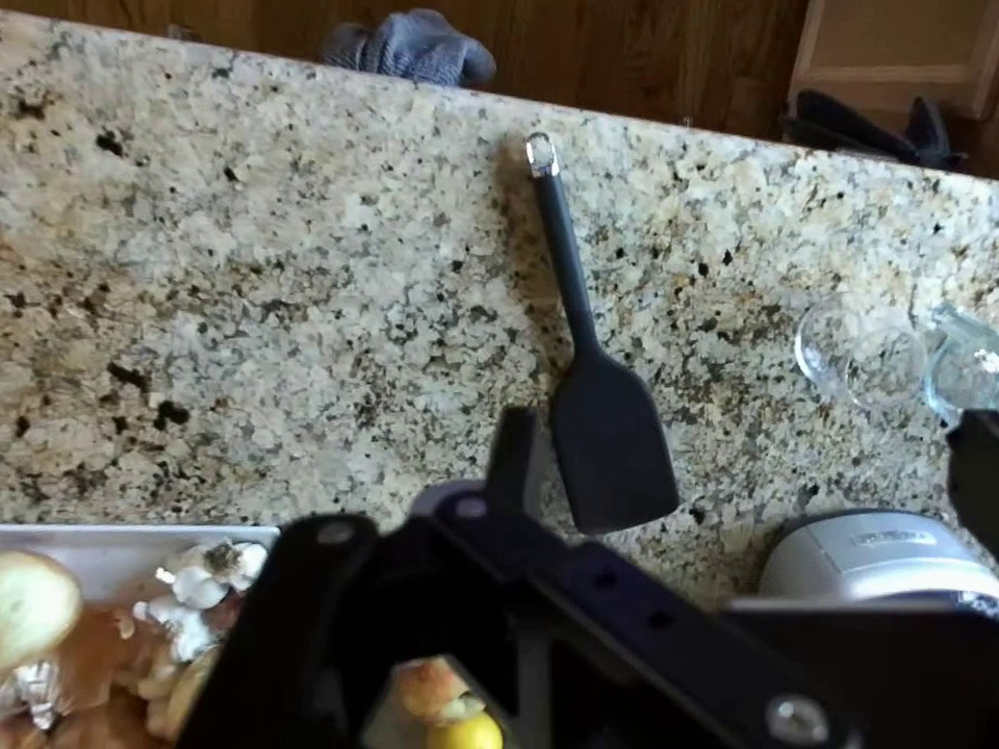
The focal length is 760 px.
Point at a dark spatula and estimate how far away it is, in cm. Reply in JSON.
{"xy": [614, 446], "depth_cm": 64.5}
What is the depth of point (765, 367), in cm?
66.0
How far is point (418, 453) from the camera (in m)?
0.64
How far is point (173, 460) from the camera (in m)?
0.61
